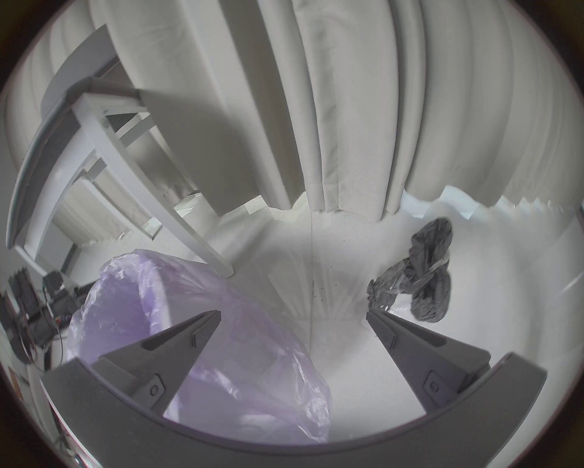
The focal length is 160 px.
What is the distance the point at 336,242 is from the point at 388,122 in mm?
261

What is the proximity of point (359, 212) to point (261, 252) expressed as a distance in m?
0.255

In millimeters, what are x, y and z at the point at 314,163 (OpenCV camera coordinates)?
(42, -136, 283)

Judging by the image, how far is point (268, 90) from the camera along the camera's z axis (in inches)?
8.24

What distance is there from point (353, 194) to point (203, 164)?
1.217 ft

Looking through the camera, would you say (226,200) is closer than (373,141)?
No

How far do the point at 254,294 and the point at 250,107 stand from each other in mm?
367

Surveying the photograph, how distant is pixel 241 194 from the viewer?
0.456 metres

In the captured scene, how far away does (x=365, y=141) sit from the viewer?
0.216 metres

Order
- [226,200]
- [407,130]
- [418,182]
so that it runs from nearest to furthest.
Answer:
[407,130] → [418,182] → [226,200]

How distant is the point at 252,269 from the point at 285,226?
0.141 meters

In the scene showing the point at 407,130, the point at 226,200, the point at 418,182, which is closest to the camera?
the point at 407,130

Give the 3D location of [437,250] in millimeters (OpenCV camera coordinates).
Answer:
(170, 19, 143)

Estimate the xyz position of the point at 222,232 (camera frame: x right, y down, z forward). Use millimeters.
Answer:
(-218, -7, 467)

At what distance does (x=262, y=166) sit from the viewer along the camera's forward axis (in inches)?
13.00

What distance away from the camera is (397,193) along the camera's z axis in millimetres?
302

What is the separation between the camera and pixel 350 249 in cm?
34.2

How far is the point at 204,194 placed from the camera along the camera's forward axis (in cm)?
39.9

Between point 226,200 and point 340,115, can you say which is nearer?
point 340,115

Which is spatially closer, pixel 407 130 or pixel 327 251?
pixel 407 130

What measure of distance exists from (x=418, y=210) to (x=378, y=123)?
0.300 meters

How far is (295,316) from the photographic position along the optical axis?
0.285 metres

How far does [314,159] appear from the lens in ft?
0.911
